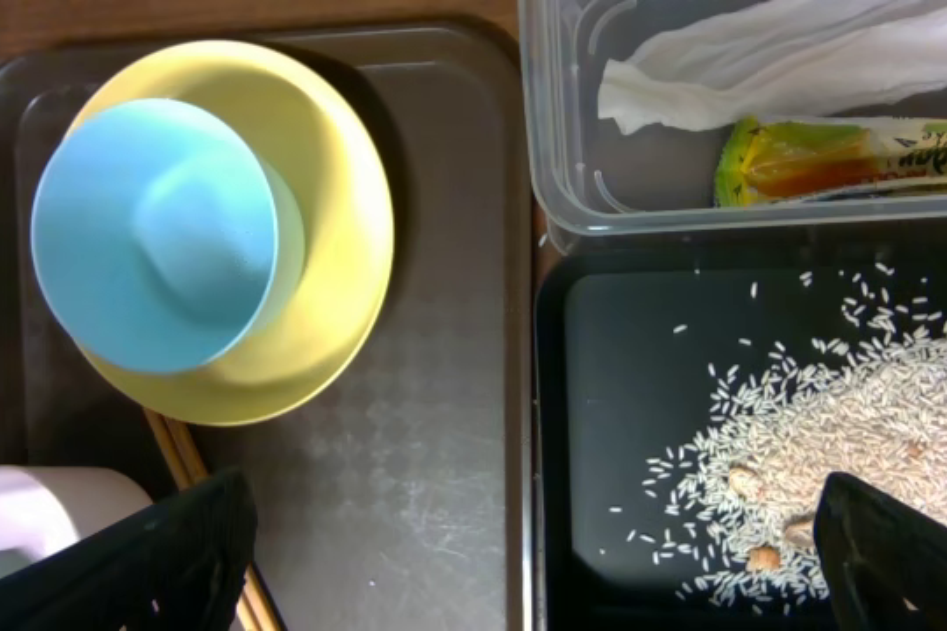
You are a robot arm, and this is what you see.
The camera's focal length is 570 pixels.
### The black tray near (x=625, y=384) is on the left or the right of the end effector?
Right.

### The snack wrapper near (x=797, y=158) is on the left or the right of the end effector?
Right.

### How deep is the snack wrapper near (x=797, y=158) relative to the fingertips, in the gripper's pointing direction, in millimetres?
173 mm.

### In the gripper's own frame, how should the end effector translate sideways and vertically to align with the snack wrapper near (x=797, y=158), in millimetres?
112 mm right / 31 mm up.

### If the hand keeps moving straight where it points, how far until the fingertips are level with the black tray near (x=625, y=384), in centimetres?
16.3 cm.

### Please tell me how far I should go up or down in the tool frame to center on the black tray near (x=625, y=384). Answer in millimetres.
73 mm down.

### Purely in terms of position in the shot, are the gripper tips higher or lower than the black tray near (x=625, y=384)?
Lower.

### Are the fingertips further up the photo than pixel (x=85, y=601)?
Yes.

